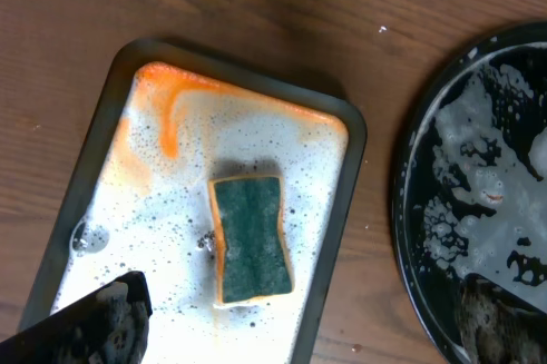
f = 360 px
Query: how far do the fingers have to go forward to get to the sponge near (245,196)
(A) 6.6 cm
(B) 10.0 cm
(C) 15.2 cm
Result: C
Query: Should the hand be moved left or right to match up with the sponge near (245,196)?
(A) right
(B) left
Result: B
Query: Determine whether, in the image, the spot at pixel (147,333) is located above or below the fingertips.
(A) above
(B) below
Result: B
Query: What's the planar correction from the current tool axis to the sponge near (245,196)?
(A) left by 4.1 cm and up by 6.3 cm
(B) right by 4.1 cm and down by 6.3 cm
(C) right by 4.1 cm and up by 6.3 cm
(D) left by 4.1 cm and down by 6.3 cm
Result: D
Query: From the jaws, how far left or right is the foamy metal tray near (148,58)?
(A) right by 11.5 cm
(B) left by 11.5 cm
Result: B
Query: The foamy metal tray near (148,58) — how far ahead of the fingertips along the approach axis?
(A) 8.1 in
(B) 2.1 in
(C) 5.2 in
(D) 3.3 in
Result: A
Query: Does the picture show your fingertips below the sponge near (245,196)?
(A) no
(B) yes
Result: B
